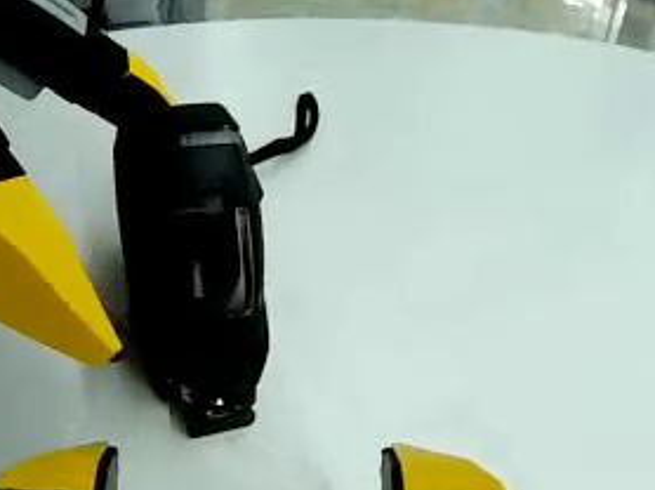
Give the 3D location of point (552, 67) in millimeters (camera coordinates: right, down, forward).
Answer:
(277, -203, 528)

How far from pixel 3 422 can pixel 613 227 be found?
34.9 cm

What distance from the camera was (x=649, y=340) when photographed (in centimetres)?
22.2

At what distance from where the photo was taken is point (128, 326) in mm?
189

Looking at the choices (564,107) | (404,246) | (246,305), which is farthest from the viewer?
(564,107)

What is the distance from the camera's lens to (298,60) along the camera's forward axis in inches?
16.59

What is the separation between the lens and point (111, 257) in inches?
8.63

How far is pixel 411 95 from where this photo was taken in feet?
1.282

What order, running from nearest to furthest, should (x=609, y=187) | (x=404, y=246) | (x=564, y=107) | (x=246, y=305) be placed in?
(x=246, y=305) < (x=404, y=246) < (x=609, y=187) < (x=564, y=107)

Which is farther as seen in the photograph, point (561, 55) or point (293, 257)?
point (561, 55)

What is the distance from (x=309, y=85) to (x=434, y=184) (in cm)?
14.5

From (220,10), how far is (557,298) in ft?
9.639

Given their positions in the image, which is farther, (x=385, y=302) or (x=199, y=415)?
(x=385, y=302)

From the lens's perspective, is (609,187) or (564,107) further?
(564,107)

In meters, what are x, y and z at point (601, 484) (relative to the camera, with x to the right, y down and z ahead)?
(0.113, 0.096, 0.161)

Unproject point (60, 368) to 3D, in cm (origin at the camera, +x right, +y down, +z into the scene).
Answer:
(-10.2, 5.0, 16.9)

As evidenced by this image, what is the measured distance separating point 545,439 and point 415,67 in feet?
1.187

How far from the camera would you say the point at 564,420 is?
0.602ft

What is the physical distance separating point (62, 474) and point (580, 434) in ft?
0.618

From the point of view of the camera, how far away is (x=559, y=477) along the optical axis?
0.538 feet

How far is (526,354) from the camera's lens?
0.208 m

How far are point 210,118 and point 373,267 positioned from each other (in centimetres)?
11.4

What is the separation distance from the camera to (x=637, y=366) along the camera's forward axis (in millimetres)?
208
